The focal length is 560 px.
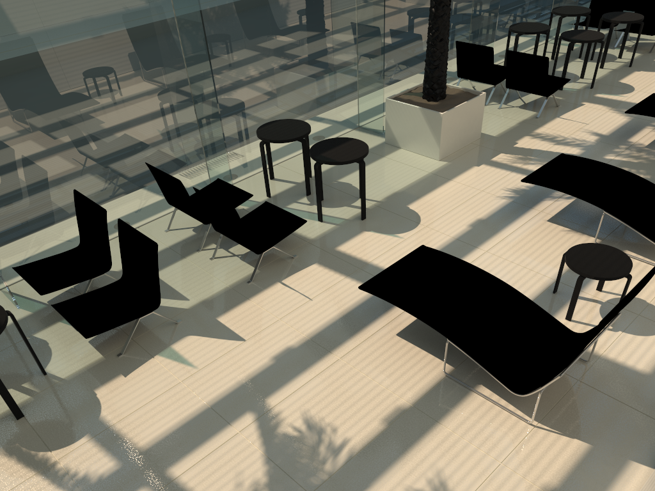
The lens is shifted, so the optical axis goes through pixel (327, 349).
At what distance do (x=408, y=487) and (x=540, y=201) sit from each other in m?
4.45

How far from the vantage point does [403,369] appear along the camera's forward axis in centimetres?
480

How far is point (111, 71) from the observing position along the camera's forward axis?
5824 millimetres

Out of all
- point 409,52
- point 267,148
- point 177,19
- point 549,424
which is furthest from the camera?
point 409,52

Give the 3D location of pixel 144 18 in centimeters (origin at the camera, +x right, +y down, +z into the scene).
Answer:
(-190, -345, 582)

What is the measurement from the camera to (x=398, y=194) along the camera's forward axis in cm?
711

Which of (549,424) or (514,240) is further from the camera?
(514,240)

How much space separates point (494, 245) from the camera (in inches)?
242

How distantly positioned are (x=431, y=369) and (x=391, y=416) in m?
0.63

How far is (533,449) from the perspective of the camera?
4.11 meters

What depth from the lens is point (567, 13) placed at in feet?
33.6

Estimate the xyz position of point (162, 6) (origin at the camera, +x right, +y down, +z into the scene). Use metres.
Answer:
(-1.74, -3.62, 5.88)

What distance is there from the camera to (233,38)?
21.7ft

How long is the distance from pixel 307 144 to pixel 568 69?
6105 mm

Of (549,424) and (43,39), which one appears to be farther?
(43,39)

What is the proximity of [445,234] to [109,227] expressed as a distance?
394cm

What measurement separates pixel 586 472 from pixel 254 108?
5.91 m

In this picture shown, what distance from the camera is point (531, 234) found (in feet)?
20.5

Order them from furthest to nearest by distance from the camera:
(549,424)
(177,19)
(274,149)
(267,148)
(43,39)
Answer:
(274,149)
(267,148)
(177,19)
(43,39)
(549,424)

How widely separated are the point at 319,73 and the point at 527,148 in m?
3.11

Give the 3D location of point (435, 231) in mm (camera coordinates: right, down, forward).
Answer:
(1248, -1360, 6420)

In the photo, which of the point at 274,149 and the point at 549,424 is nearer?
the point at 549,424

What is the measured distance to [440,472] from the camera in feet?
13.2
